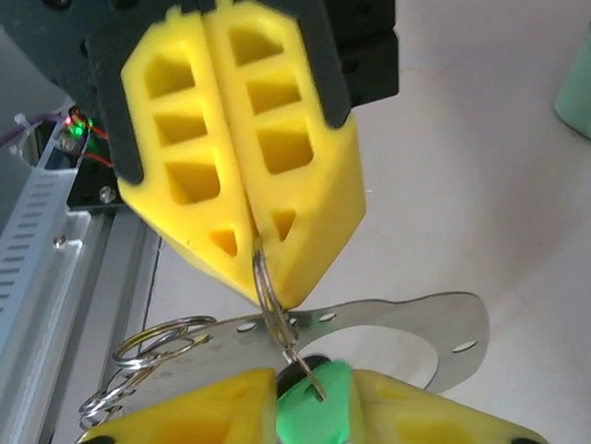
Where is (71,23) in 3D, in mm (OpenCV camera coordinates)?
(-55, -49, 111)

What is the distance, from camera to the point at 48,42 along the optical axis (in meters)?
0.114

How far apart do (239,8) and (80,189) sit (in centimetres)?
32.0

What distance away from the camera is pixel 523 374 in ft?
0.844

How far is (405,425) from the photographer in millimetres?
69

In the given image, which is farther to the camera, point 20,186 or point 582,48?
point 20,186

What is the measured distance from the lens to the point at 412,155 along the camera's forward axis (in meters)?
0.380

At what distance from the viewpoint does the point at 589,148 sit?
14.52 inches

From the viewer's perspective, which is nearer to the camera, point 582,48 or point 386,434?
point 386,434

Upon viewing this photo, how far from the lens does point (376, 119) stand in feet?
1.354

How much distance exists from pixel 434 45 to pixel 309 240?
1.529 ft

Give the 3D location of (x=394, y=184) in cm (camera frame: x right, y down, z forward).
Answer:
(8.1, -3.1, 36.1)

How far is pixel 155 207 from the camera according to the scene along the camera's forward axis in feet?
0.295

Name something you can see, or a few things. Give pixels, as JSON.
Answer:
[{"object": "tiny green plastic-headed key", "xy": [313, 421]}]

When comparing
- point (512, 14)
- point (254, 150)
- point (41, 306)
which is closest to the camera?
point (254, 150)

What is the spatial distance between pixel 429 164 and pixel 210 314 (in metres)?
0.215

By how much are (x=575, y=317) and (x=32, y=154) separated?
0.464 m

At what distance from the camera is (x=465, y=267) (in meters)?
0.306
